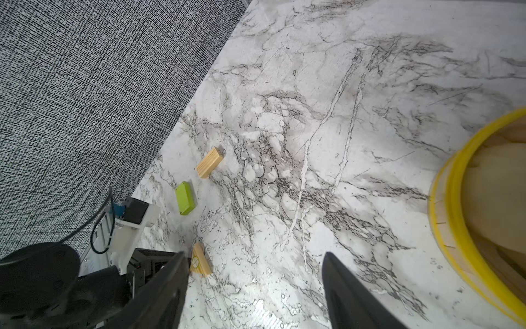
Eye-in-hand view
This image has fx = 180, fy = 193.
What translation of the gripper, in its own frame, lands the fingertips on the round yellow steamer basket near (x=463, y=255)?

right 15.4 cm, down 3.3 cm, forward 2.7 cm

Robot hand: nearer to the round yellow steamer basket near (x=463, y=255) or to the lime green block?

the round yellow steamer basket

